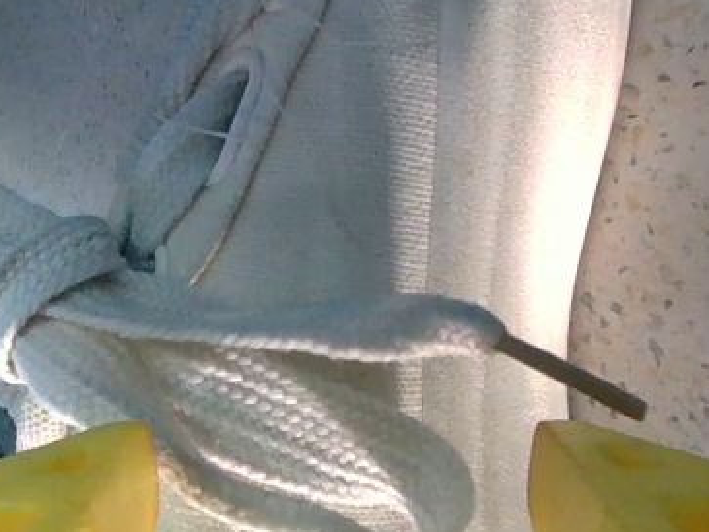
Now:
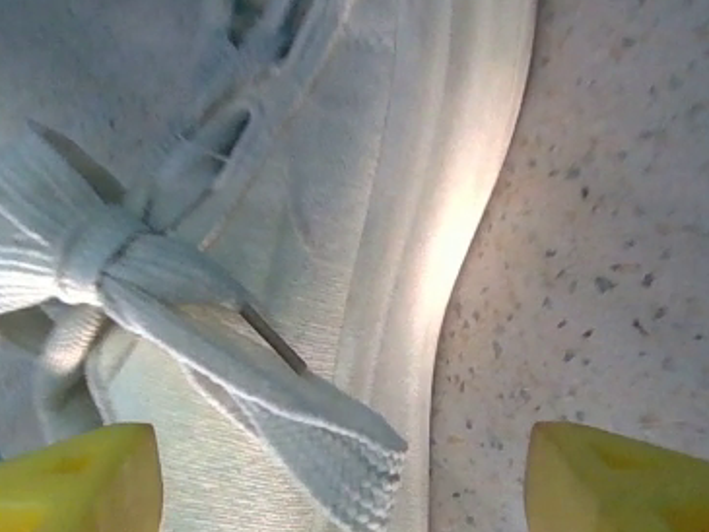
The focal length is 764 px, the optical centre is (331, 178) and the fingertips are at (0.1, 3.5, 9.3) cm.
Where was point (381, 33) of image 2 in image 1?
out of view
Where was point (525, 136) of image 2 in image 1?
[647, 42]
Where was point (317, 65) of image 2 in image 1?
out of view
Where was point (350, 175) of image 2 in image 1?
[400, 129]
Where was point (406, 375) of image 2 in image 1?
[530, 406]
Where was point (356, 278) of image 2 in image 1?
[433, 277]
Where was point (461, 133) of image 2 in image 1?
[552, 43]
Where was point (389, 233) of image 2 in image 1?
[470, 208]
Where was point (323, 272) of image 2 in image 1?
[383, 275]
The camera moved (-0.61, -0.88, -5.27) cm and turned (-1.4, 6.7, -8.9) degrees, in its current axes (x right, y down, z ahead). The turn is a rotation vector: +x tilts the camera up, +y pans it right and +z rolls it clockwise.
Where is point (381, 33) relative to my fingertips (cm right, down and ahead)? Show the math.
In image 1: out of view, so can't triangulate
Estimated depth ≈ 16.5 cm
Right of the camera = (x - centre x) * depth / focal length = (381 - 331) * 16.5 / 764 = 1.1 cm
Down from the camera = (y - centre y) * depth / focal length = (33 - 178) * 16.5 / 764 = -3.1 cm
From the fingertips = (right, down, depth) - fingertips = (1.1, -3.1, 16.5) - (0.1, 3.5, 9.3) = (1.0, -6.6, 7.2) cm
Between the fingers? no
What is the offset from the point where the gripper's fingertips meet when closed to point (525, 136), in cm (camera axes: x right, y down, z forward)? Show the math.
In image 1: (647, 42)
Lens distortion: small
Corrected for the turn = (647, 42) rotated by (1.4, -6.7, 8.9) degrees = (566, 71)
Shift in y = 71 - 136 = -65 px
Pixels from centre = 71 - 178 = -107 px
Depth = (focal length * move down - pixels from centre * move ahead) / shift = (764 * (-0.88) - (-107) * (-5.27)) / (-65) = (-672.32 - 563.89) / (-65) = -1236.21 / (-65) = 19.0 cm
Right of the camera = (x - centre x) * depth / focal length = (525 - 331) * 19.0 / 764 = 4.8 cm
Down from the camera = (y - centre y) * depth / focal length = (136 - 178) * 19.0 / 764 = -1.0 cm
From the fingertips = (right, down, depth) - fingertips = (4.8, -1.0, 19.0) - (0.1, 3.5, 9.3) = (4.7, -4.5, 9.7) cm
Between the fingers? no
